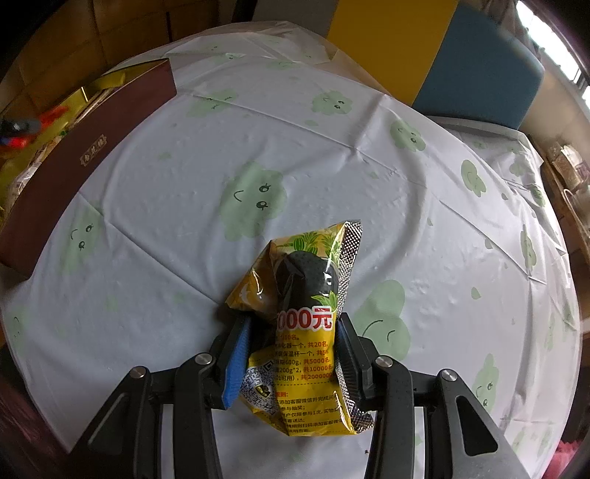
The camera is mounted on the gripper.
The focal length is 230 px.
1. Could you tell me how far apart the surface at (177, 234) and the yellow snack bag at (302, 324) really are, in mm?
Close to 99 mm.
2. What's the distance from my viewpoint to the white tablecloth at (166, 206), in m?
About 0.140 m from the camera.
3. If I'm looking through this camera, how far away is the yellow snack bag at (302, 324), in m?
I'd say 0.092 m.
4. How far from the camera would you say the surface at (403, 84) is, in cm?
52.3 cm.
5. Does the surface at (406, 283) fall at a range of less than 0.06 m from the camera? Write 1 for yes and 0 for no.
0
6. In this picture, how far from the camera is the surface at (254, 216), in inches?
Depth: 5.7 in.
